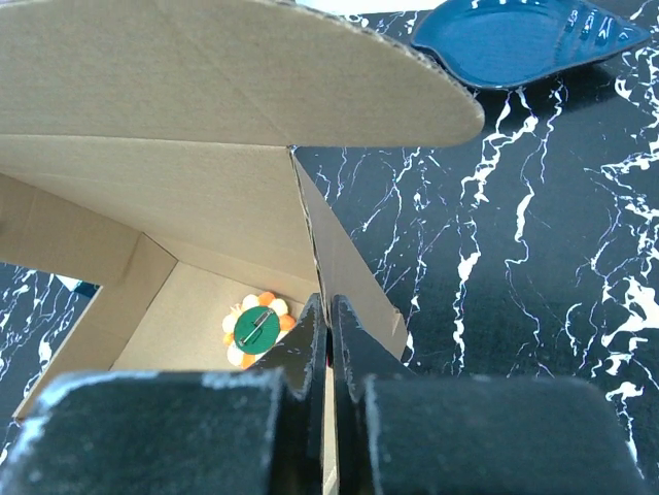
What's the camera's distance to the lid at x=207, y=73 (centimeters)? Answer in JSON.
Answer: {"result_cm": 9.2}
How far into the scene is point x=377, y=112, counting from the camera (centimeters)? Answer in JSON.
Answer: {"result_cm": 9.2}
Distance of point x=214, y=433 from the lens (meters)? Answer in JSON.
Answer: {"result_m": 0.031}
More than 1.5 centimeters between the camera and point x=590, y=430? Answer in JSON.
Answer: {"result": true}
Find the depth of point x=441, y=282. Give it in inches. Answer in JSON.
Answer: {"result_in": 13.3}
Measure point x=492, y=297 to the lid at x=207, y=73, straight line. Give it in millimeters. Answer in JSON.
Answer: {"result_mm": 286}
